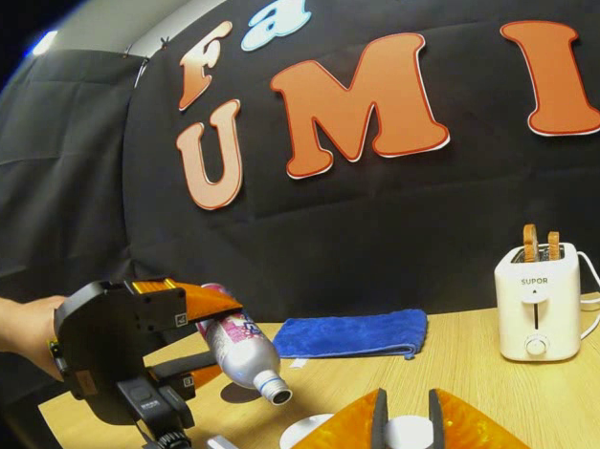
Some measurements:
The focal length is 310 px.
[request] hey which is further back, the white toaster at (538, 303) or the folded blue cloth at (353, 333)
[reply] folded blue cloth
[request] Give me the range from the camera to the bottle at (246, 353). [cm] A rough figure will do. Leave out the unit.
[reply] 26
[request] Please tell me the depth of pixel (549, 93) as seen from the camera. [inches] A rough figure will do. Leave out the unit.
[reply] 15
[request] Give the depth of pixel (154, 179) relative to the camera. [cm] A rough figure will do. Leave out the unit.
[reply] 107
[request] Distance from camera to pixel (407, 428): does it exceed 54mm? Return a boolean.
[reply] true
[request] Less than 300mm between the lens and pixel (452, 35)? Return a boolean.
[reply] false
